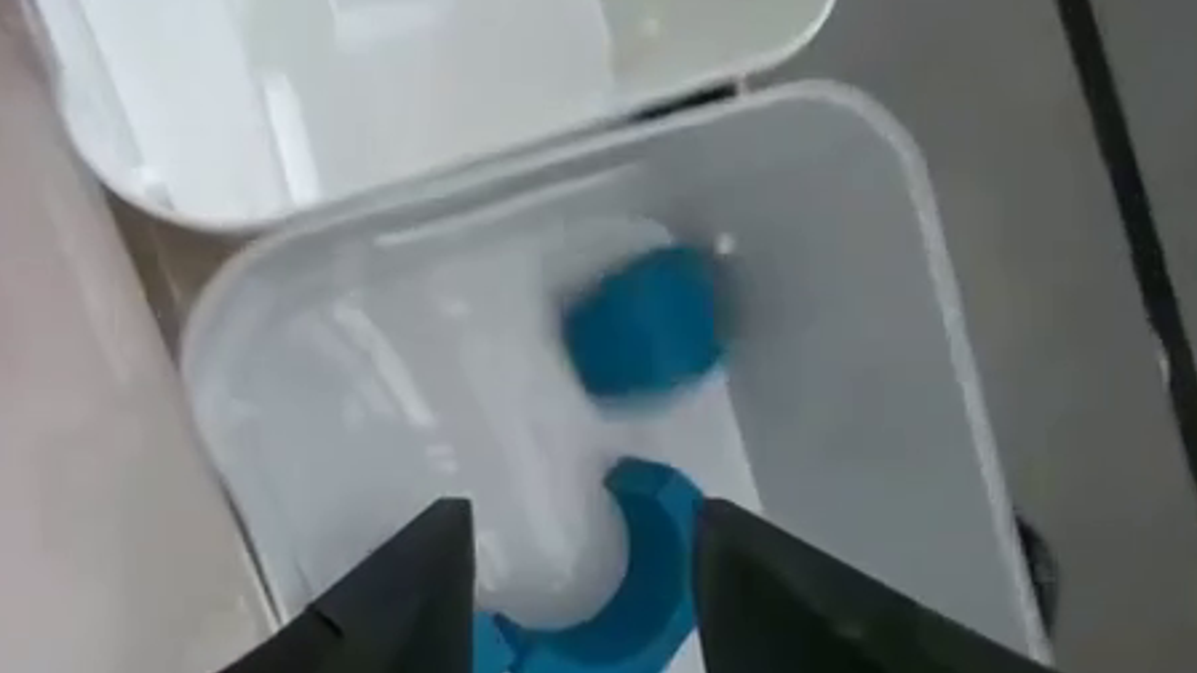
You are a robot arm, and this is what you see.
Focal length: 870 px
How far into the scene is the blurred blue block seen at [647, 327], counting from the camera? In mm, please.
217 mm
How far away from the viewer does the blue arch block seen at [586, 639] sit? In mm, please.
217 mm
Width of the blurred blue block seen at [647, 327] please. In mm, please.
47 mm
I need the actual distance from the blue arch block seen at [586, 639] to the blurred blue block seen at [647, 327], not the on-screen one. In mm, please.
80 mm
